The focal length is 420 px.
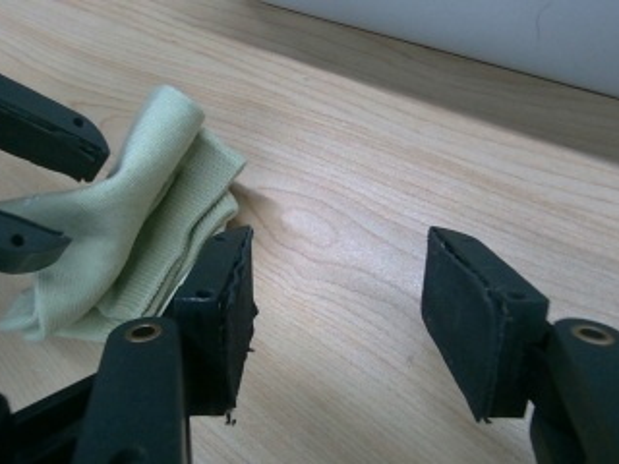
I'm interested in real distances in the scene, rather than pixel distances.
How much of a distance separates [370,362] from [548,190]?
3.22 inches

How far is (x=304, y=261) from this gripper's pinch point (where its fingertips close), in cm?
4.2

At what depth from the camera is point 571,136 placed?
14.5cm

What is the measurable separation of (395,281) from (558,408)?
7.8cm

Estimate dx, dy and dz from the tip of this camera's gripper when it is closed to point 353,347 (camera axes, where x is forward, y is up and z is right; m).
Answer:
(0.025, -0.031, 0.007)

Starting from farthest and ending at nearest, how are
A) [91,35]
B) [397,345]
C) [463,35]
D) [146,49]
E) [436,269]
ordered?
[91,35] → [146,49] → [463,35] → [397,345] → [436,269]

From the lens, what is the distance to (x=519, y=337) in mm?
70

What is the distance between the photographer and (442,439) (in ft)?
0.395

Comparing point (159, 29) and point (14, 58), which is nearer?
point (159, 29)

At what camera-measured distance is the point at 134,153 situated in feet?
0.412

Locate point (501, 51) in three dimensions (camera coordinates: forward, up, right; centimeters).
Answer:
(15.1, 6.5, 6.9)

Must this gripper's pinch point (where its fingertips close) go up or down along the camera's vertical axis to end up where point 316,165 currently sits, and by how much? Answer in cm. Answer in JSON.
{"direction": "up", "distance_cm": 3.3}

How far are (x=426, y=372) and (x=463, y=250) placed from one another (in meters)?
0.056

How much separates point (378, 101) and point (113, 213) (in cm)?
11.0

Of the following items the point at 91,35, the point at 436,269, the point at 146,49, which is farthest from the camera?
the point at 91,35

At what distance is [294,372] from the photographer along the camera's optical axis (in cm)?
13.9

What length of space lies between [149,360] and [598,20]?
5.66 inches

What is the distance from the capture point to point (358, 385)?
0.433 feet

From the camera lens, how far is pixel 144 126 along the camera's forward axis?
118 millimetres

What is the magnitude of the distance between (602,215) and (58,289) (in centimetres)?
17.3

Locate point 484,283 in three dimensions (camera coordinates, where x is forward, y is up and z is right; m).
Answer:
(0.076, -0.009, 0.032)

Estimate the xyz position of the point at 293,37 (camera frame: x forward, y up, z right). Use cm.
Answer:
(20.1, 9.3, -0.8)

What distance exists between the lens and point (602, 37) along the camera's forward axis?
124mm

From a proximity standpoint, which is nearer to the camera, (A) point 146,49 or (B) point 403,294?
(B) point 403,294

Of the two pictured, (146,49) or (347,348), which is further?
(146,49)

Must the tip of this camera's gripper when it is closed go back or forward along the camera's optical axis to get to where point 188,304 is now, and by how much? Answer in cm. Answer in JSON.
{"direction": "back", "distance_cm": 4.4}

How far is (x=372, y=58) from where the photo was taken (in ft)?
0.597
